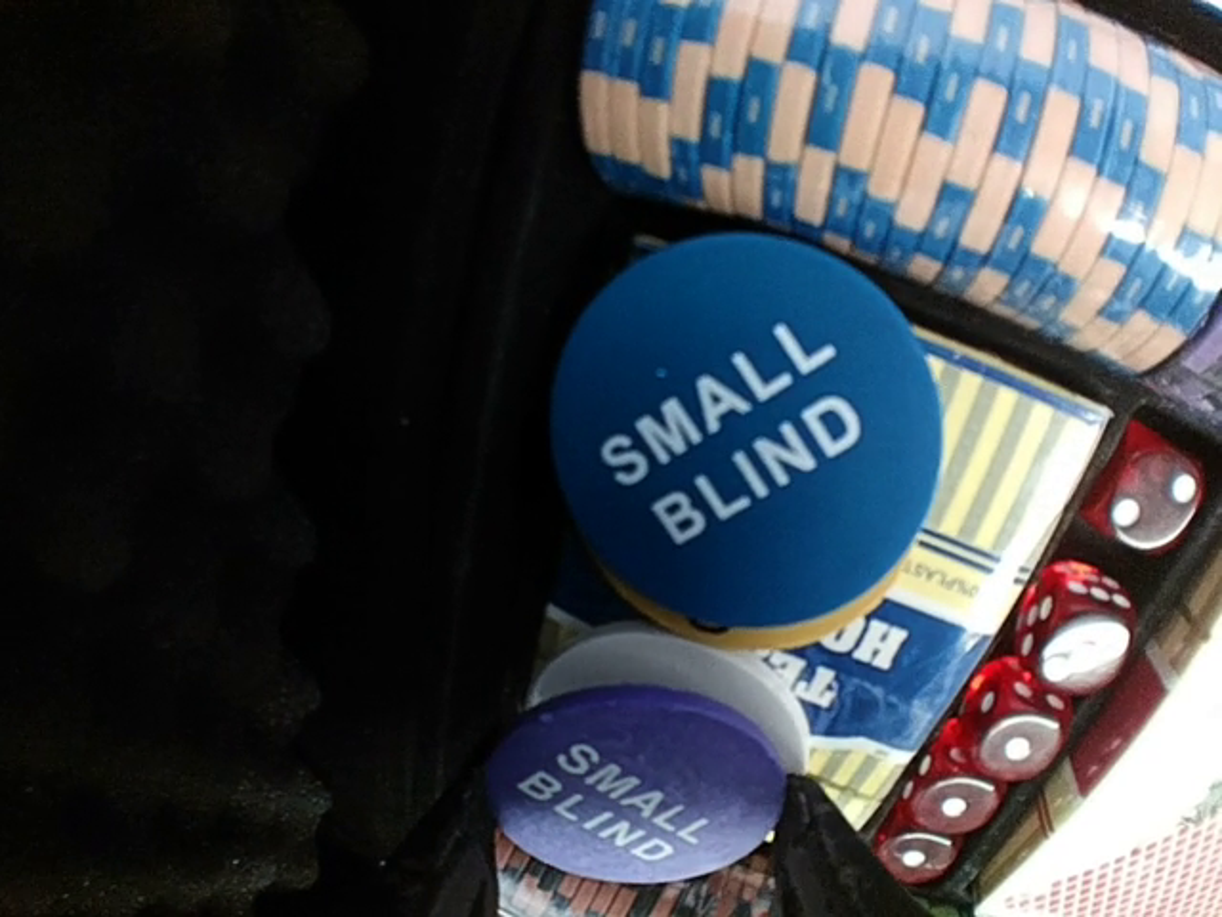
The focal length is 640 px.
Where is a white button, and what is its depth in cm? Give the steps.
Pixel: (669, 660)
Edges: (556, 655), (807, 722)
Apparent size = sqrt((807 - 556)^2 + (722 - 655)^2) = 260 px
Physical size: about 4.0 cm
Distance = focal length * physical size / apparent size = 640 * 4.0 / 260 = 9.8 cm
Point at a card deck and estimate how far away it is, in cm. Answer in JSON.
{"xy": [1003, 497], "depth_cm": 7.2}
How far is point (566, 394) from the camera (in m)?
0.080
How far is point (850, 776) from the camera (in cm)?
9.3
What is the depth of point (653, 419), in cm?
7.7
